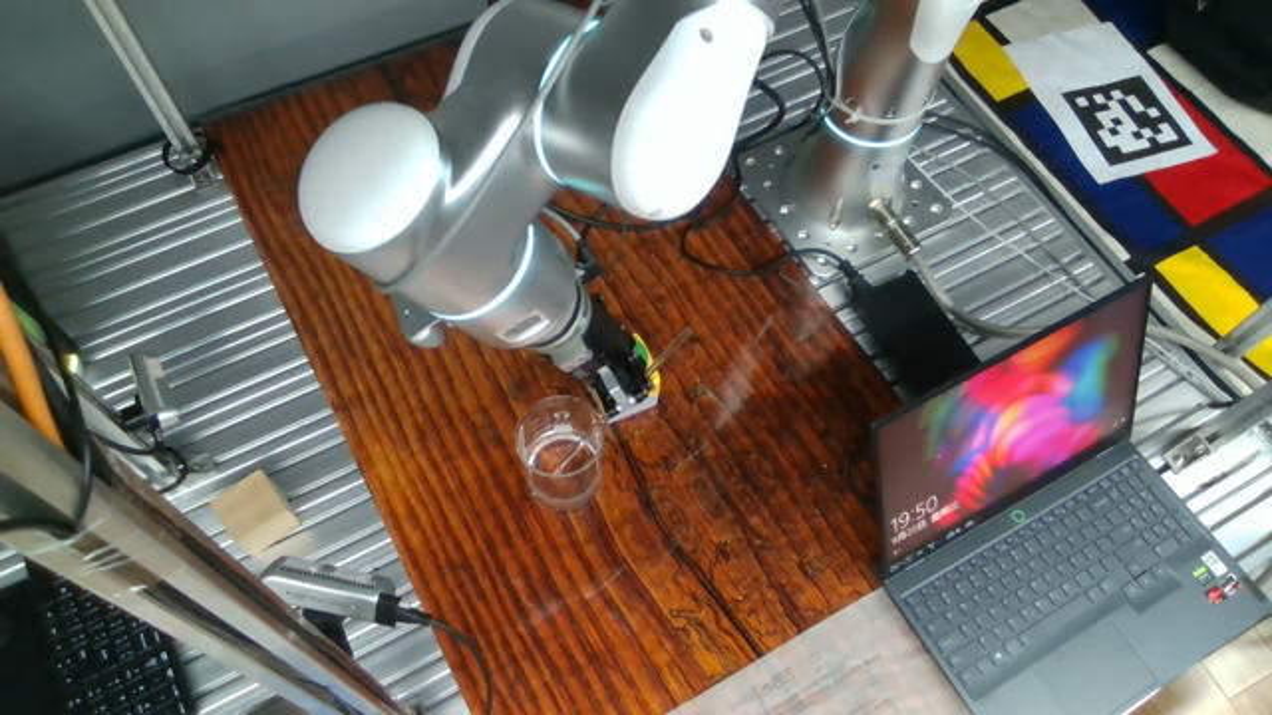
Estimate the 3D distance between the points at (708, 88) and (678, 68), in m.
0.022
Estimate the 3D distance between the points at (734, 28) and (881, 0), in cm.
49.5
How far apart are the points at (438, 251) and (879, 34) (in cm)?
61.7
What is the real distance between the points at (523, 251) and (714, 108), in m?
0.178
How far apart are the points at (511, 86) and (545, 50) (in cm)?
2.8
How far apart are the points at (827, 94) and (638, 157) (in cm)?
66.2
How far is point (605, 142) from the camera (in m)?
0.499
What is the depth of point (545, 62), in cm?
52.0
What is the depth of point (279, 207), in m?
0.501
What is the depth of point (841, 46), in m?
1.027
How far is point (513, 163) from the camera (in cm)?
54.0
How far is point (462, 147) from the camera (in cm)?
51.9
